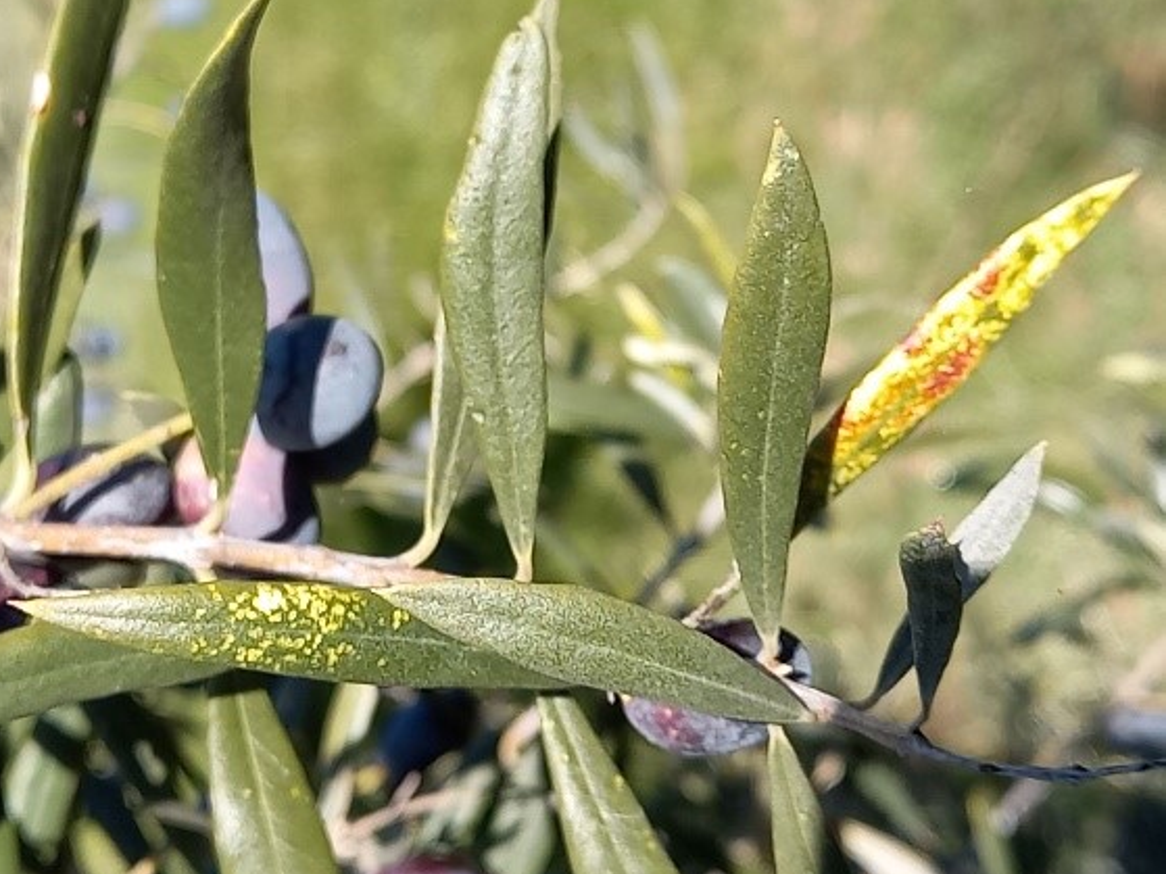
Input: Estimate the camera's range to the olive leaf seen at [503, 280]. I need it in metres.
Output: 0.225
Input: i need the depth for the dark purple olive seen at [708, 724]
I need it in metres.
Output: 0.231
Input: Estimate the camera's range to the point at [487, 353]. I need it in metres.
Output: 0.229
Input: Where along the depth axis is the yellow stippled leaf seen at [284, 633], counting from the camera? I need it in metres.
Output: 0.212
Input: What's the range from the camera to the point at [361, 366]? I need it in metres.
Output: 0.245
